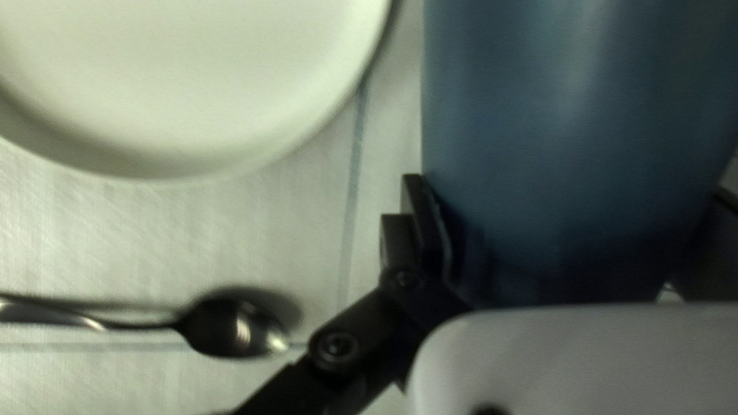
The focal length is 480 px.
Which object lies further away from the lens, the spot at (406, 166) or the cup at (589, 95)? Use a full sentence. Comparing the spot at (406, 166) with the cup at (589, 95), the object at greater depth is the spot at (406, 166).
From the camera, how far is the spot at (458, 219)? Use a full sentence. From the viewpoint of this photo, the spot at (458, 219) is 12.7cm away.
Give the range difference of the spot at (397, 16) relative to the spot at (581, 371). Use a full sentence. The additional distance from the camera to the spot at (397, 16), beyond the spot at (581, 371), is 21.2cm.
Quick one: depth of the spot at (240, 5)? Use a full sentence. In this image, the depth of the spot at (240, 5) is roughly 26.0cm.
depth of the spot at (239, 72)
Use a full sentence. Measured from the camera, the spot at (239, 72) is 26.8cm away.
